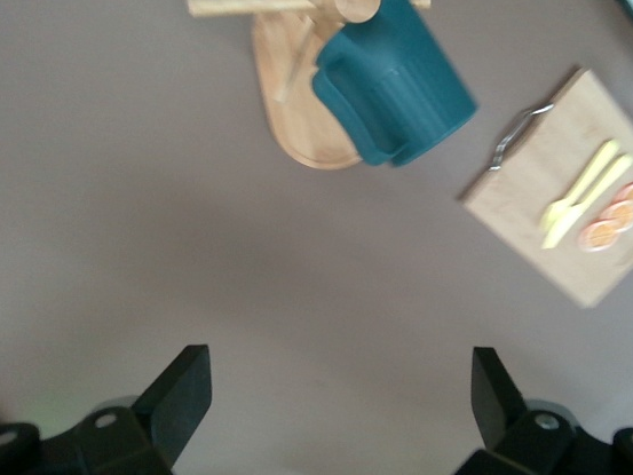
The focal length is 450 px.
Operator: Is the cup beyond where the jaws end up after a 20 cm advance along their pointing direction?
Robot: No.
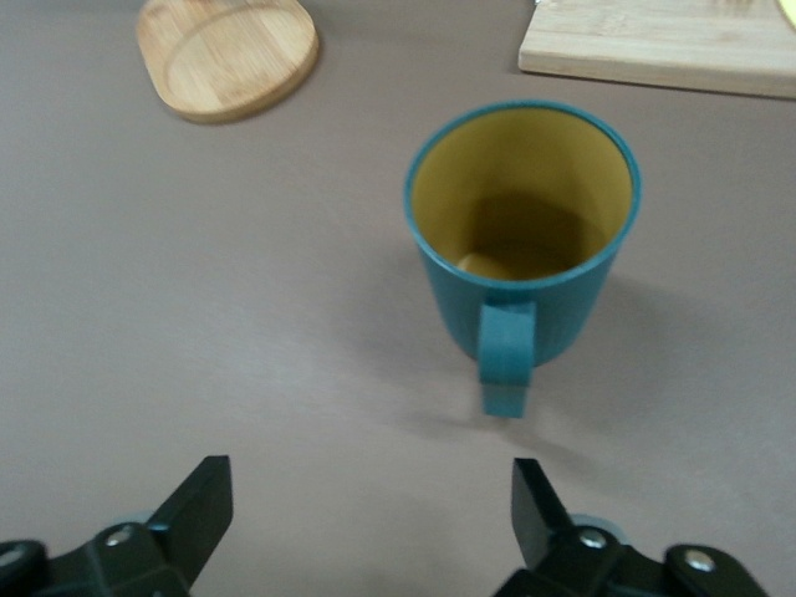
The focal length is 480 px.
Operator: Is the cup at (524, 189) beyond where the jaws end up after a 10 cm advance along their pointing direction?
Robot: No.
